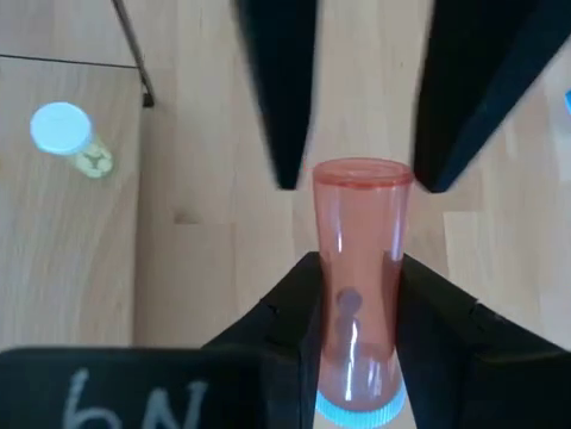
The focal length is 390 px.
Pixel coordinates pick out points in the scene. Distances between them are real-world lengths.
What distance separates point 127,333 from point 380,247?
0.674 ft

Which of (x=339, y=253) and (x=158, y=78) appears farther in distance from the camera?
(x=158, y=78)

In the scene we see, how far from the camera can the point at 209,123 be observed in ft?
1.070

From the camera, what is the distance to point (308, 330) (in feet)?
0.232

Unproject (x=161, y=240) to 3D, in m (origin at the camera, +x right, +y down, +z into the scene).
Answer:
(-0.093, 0.019, 0.299)

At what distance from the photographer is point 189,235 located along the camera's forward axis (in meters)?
0.302

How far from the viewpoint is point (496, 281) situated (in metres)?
0.334

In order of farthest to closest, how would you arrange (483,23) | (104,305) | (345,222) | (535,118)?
(535,118)
(104,305)
(345,222)
(483,23)

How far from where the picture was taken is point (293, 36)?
6.4 centimetres

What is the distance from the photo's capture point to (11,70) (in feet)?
0.860

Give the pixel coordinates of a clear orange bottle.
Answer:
(361,297)

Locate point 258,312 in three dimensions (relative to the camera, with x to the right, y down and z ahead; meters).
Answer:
(-0.005, 0.019, 0.074)

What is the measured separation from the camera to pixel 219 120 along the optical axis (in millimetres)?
328

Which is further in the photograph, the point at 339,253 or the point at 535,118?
the point at 535,118

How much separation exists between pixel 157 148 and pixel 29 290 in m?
0.133

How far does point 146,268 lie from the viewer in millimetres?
292

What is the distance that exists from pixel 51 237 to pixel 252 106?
0.180 metres

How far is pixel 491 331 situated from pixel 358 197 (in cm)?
3.9
